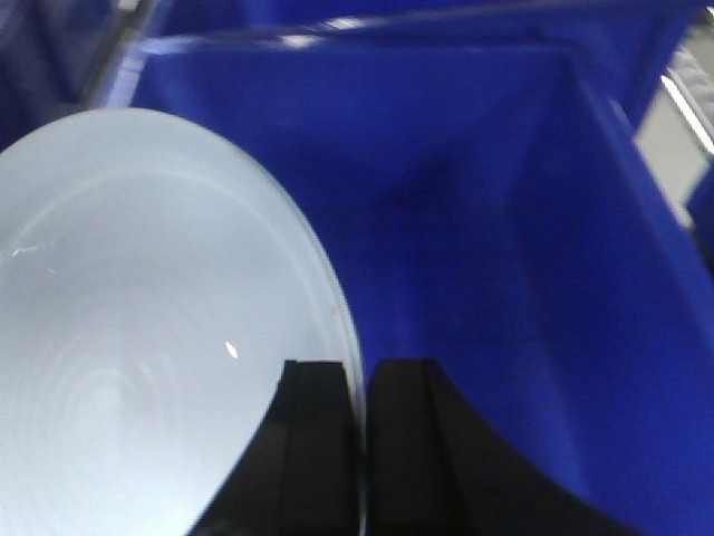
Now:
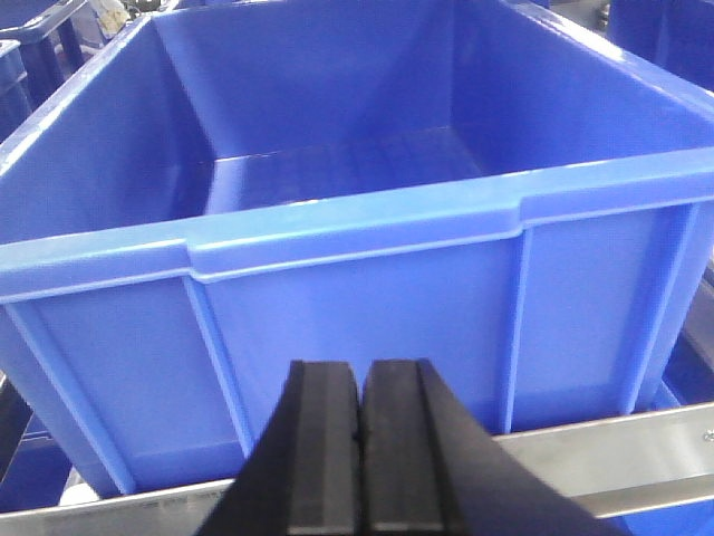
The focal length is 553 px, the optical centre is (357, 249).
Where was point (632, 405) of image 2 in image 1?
out of view
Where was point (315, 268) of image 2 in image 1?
out of view
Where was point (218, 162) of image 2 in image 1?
hidden
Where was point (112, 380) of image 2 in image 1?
out of view
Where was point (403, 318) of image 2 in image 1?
out of view
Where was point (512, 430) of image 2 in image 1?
out of view
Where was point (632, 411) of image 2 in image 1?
out of view
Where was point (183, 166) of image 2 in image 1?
hidden
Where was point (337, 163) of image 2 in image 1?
[362, 240]
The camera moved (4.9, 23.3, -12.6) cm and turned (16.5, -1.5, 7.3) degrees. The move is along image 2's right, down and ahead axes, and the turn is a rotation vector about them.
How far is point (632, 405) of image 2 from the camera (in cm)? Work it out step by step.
Same point in image 1: out of view, so can't triangulate
Depth by eye ~ 30.1 cm
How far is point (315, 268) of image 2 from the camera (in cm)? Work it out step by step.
Same point in image 1: out of view, so can't triangulate
Depth by eye ~ 22.1 cm
